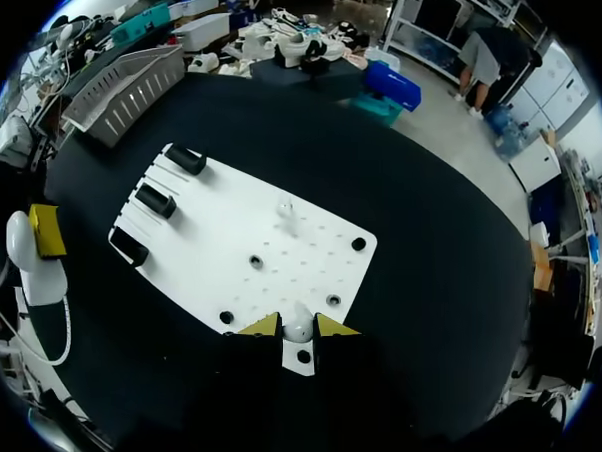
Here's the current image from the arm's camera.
* **the surface at 405,338 vs the small white earbud located at 296,332 depth delta:** 78 mm
* **Euclidean the surface at 450,180–the small white earbud located at 296,332:** 304 mm
* **estimated 3D distance, the surface at 405,338 to the surface at 222,149:** 314 mm
* **viewer distance to the surface at 450,180:** 258 mm
* **the surface at 432,374 → the surface at 330,279 length:** 184 mm
